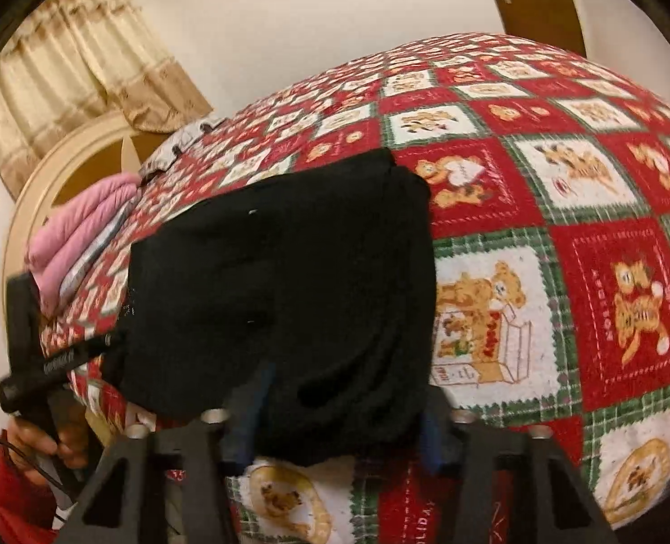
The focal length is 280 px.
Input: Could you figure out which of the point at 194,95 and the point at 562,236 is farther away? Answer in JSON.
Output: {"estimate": "point at 194,95"}
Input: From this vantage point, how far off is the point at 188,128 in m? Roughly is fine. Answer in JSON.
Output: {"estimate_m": 1.13}
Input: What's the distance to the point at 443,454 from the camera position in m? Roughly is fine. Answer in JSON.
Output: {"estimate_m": 0.06}
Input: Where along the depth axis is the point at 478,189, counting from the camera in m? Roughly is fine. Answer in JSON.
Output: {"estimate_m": 0.15}
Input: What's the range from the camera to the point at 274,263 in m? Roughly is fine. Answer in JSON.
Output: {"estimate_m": 0.15}
